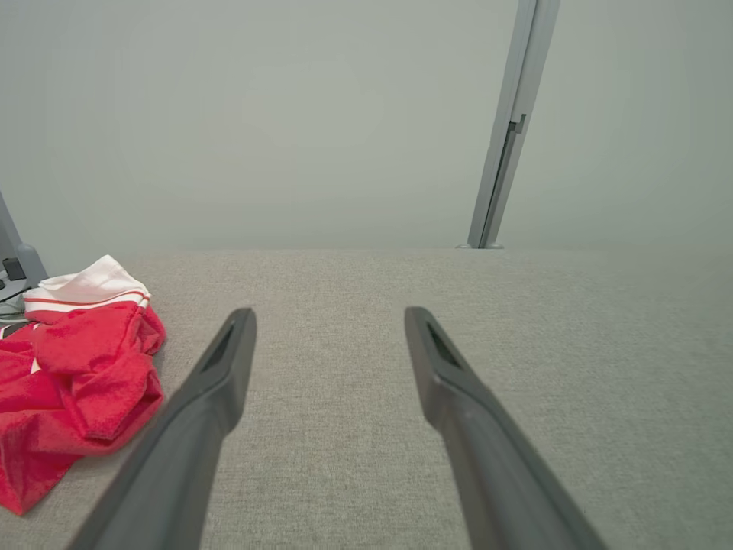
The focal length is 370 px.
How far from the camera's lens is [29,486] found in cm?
19.0

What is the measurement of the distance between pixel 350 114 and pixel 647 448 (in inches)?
25.10

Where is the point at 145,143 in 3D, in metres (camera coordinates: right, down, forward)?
(-0.414, -0.246, 0.680)

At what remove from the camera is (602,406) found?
0.922ft

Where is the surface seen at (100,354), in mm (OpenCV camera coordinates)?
(-169, 51, 223)

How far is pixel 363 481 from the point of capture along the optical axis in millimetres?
223

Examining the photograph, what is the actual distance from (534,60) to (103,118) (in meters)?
0.776

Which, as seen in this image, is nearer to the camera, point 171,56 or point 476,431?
point 476,431

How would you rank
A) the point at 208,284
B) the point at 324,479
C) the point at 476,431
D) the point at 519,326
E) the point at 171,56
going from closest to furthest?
the point at 476,431, the point at 324,479, the point at 519,326, the point at 208,284, the point at 171,56

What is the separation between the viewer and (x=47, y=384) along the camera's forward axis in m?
0.237

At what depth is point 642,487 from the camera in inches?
9.09

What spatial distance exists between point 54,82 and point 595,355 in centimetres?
88.8

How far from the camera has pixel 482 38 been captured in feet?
2.140

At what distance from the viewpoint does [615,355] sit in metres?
0.329

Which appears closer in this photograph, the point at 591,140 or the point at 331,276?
the point at 331,276

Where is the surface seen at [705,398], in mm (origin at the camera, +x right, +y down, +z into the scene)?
(263, 96, 294)

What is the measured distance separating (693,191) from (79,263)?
1.341 m

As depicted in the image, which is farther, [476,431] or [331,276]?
[331,276]

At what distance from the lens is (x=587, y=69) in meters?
0.695

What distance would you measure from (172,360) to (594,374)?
0.345 m

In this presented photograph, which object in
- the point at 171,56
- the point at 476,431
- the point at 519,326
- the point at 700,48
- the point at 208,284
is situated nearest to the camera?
the point at 476,431

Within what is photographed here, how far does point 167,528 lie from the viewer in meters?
0.050

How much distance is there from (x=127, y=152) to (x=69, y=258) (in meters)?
0.303
